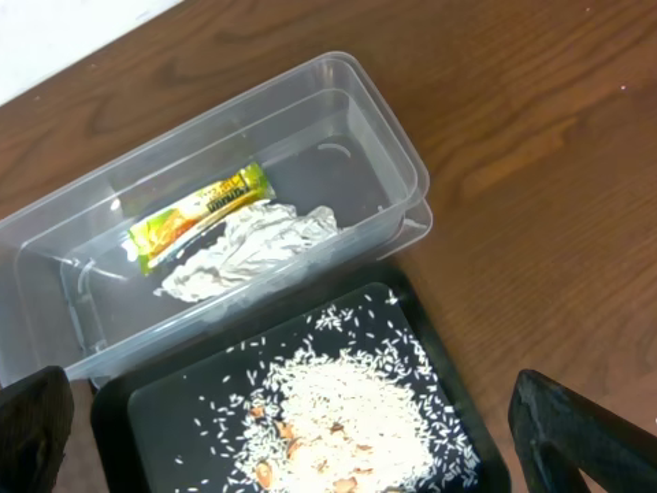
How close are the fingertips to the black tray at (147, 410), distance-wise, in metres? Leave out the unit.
0.322
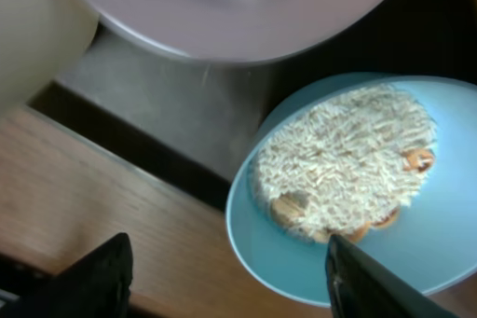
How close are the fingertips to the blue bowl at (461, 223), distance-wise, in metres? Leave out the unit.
0.115
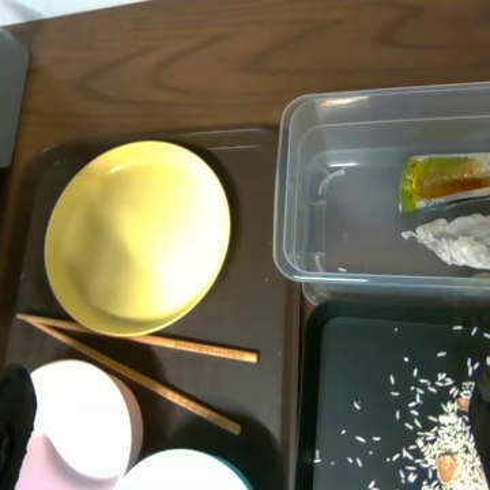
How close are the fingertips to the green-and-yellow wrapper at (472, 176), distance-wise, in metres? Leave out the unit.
0.316
